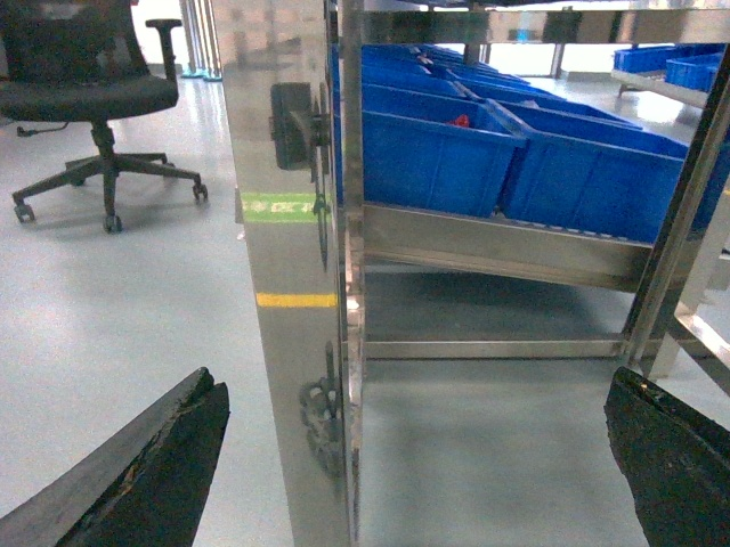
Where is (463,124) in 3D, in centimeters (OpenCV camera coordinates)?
(20.4, -36.8, 105.6)

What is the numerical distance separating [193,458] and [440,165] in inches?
31.77

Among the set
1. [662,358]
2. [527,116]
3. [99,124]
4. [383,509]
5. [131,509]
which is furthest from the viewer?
[99,124]

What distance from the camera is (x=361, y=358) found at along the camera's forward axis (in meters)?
0.681

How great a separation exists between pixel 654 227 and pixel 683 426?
3.268ft

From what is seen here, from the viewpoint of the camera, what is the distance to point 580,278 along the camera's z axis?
3.009 ft

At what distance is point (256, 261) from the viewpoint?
18.2cm

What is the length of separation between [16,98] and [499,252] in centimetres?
139.8

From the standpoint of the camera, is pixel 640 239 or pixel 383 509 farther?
pixel 640 239

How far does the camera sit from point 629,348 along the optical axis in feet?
3.084

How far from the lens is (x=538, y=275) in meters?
0.910

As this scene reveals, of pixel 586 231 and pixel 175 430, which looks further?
pixel 586 231

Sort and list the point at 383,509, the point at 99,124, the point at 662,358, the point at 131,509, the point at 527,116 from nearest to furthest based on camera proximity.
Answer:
the point at 131,509 < the point at 383,509 < the point at 662,358 < the point at 527,116 < the point at 99,124

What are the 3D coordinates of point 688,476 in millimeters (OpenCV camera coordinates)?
(53, 33, 76)

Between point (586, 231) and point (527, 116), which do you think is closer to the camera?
point (586, 231)

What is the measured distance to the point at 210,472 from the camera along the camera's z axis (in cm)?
9.4

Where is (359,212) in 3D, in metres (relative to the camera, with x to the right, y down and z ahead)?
(-0.024, -0.111, 0.714)

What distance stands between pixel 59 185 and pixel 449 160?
1484 millimetres

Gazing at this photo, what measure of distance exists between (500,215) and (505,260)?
91 mm

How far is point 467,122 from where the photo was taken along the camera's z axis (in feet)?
3.487

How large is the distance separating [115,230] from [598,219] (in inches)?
56.65

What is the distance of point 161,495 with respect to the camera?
0.075 metres

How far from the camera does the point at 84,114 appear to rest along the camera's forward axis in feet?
4.446
